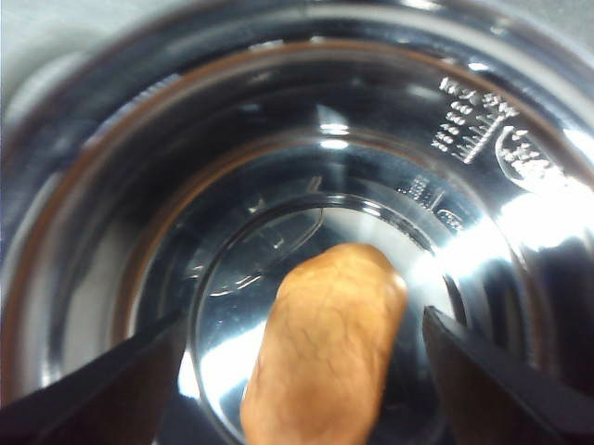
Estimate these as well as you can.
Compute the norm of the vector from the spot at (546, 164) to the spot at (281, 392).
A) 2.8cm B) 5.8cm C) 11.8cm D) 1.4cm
C
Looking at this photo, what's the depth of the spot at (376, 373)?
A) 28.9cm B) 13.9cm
B
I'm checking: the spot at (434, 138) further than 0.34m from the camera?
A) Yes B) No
B
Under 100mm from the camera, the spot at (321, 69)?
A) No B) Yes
A
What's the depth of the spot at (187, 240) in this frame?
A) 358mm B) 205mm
B
